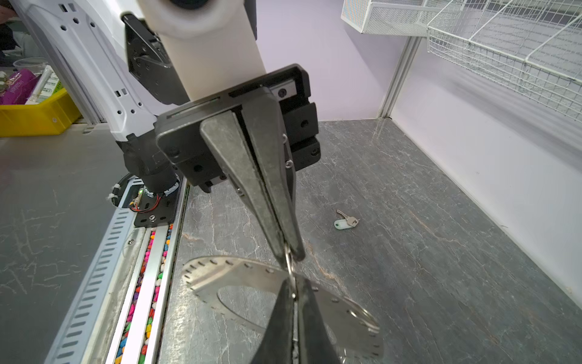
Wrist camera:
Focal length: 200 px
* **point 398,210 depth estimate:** 48.9 centimetres
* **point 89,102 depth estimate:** 59.6 centimetres
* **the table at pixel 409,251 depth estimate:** 41.7 centimetres
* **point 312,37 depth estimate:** 63.5 centimetres
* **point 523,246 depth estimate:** 44.9 centimetres
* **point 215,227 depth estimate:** 42.0 centimetres
